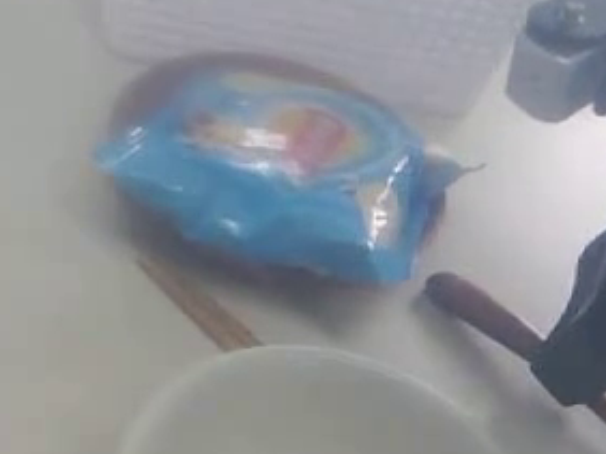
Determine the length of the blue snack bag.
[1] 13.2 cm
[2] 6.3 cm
1
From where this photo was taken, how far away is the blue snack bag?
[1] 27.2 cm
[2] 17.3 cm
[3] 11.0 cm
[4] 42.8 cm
4
